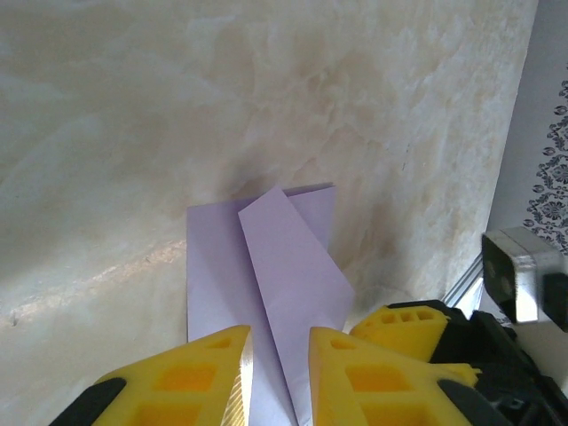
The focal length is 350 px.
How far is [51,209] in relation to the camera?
10.2cm

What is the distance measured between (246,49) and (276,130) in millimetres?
37

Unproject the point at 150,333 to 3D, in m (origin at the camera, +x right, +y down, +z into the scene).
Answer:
(-0.051, 0.047, 0.139)

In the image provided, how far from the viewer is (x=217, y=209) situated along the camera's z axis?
0.15m

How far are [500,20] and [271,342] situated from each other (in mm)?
373

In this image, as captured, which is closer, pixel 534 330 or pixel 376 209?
pixel 534 330

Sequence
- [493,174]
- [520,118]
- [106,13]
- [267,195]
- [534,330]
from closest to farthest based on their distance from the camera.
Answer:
[106,13], [267,195], [534,330], [493,174], [520,118]

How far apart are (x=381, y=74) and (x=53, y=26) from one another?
0.17 m

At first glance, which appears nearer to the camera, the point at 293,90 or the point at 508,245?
the point at 293,90

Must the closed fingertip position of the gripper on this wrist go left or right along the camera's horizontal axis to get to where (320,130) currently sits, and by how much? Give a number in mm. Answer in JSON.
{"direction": "right", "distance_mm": 21}

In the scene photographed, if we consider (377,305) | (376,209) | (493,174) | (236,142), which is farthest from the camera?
(493,174)

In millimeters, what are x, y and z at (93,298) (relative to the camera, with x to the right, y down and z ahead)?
(-63, 28, 118)

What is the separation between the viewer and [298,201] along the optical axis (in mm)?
185

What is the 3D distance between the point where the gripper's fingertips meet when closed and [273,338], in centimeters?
11.5

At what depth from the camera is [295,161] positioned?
6.88 inches

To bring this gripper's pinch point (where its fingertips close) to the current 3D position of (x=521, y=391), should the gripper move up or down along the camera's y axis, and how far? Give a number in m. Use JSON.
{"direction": "down", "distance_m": 0.051}

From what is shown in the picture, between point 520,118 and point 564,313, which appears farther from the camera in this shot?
point 520,118

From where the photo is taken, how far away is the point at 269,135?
0.515 ft

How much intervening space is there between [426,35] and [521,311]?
0.19m

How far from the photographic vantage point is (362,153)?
219 millimetres

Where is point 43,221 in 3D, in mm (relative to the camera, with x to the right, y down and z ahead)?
(-69, 2, 101)

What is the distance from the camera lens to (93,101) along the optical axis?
0.10 metres

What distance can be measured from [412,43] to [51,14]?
0.21 meters

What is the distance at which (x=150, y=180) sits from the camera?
0.12 m

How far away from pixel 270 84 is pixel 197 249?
0.252 feet

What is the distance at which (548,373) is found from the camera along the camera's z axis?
0.622 ft

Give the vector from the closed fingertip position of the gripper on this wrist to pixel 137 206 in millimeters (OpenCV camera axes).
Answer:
(-50, -38, 27)
